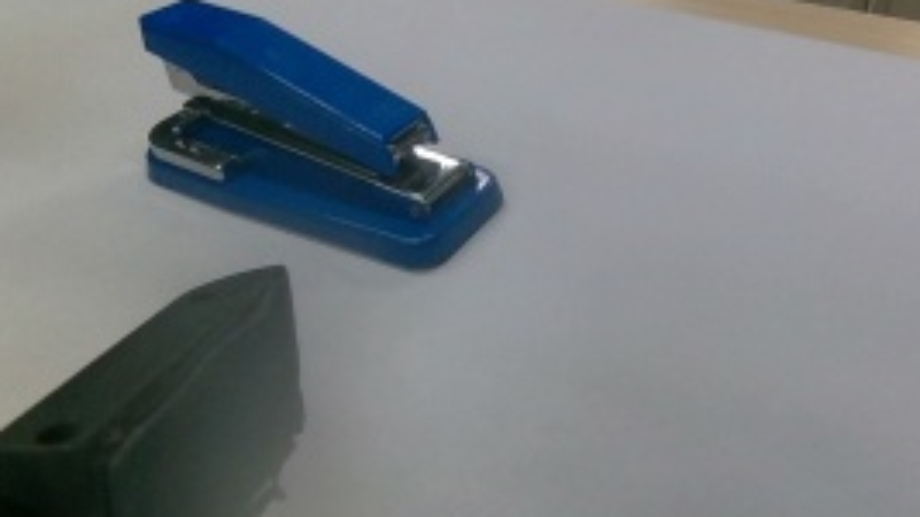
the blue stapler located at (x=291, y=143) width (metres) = 0.056
